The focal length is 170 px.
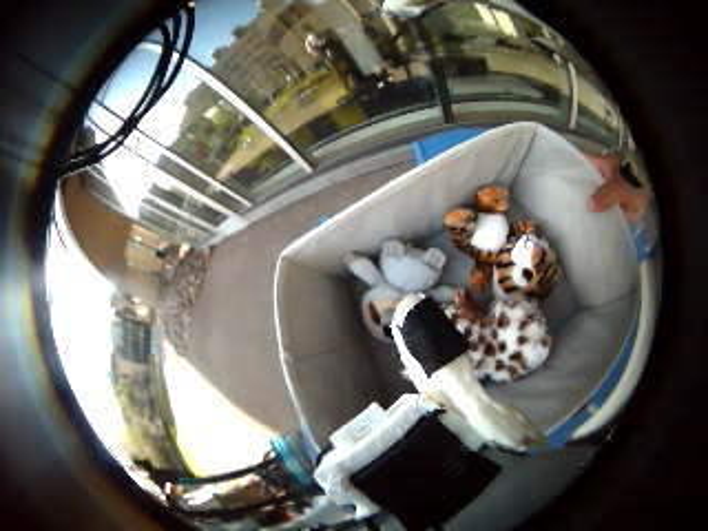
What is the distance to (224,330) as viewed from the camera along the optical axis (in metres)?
1.906

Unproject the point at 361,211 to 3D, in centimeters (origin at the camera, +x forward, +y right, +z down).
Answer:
(15.5, 0.8, -4.7)

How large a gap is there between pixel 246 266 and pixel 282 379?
1.501m

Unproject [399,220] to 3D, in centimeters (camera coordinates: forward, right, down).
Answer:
(18.0, 5.1, -4.6)

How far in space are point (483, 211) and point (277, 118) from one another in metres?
1.609

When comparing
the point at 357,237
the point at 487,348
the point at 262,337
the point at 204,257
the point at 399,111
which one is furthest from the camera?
the point at 204,257

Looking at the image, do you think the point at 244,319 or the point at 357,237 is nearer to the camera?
the point at 357,237

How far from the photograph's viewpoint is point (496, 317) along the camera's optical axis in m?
0.120

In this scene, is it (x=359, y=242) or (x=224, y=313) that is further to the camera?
(x=224, y=313)

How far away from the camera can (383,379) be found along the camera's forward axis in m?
0.205

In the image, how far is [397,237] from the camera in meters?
0.206

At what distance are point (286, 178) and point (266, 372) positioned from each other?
2065mm

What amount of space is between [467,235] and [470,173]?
0.070 m

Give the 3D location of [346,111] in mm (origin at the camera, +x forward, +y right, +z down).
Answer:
(1052, -52, -1183)

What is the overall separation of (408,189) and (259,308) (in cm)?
192.0

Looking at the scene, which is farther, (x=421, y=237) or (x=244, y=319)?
(x=244, y=319)

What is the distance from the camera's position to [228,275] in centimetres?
228.2

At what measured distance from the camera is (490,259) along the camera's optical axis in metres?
0.164

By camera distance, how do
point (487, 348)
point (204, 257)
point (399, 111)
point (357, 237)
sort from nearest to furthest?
point (487, 348)
point (357, 237)
point (399, 111)
point (204, 257)

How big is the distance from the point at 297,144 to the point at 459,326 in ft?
5.749

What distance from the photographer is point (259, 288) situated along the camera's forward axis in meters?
1.746

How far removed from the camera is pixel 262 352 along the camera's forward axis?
1.440 metres

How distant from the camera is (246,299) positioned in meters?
1.821
